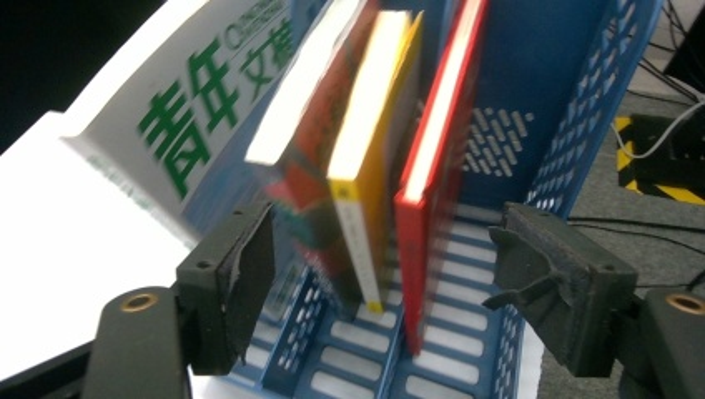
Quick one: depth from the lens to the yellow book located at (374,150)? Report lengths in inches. 7.8 inches.
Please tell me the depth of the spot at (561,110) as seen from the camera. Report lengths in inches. 10.8 inches.
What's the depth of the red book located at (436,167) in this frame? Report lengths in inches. 5.5 inches.
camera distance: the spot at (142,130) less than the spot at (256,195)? Yes.
